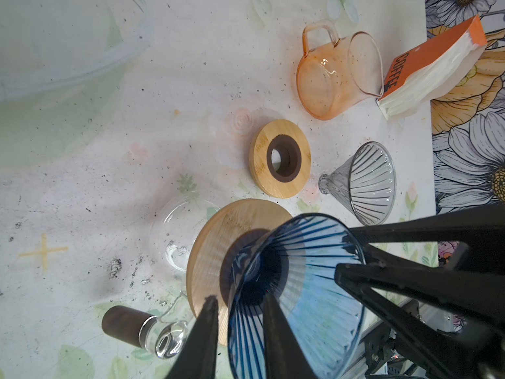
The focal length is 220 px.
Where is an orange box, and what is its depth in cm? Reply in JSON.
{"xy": [428, 72], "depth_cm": 38.9}
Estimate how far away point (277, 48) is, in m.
0.326
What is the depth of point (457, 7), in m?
0.557
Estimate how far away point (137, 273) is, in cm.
23.5
